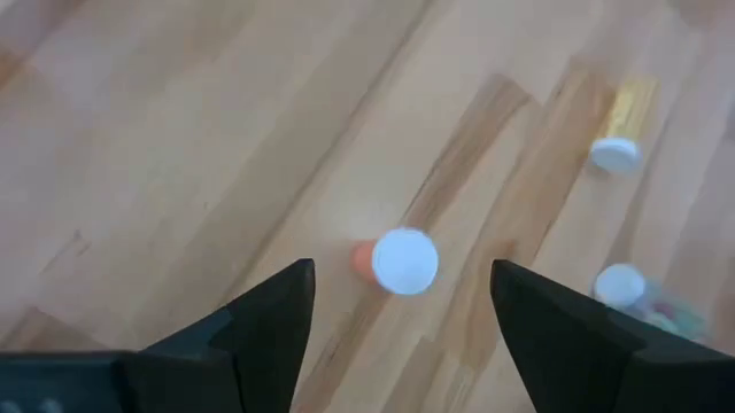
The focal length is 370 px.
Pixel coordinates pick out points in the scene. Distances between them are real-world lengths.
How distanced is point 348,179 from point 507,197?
9.2 cm

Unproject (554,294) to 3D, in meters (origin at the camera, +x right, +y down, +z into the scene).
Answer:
(0.040, 0.018, 0.080)

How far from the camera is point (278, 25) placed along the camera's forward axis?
19.6 centimetres

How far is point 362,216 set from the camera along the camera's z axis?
7.76 inches

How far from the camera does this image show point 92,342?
0.169 m

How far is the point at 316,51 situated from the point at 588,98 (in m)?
0.167

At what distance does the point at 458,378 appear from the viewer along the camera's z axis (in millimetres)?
200

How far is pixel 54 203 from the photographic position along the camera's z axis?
0.171 m

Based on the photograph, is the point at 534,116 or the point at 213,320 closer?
the point at 213,320

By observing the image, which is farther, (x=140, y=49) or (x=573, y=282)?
(x=573, y=282)

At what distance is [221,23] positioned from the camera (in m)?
0.191

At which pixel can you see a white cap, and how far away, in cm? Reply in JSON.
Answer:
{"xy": [404, 263], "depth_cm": 14.0}

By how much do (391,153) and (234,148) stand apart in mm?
81

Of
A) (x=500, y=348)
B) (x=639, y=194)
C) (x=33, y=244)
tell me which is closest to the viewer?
(x=33, y=244)

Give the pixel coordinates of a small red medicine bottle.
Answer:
[366,257]

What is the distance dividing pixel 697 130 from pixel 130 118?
33.7 centimetres

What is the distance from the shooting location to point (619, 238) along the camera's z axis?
0.225 meters

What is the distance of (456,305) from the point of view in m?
0.203

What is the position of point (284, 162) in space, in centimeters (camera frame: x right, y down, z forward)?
(-4.5, -2.5, 19.2)
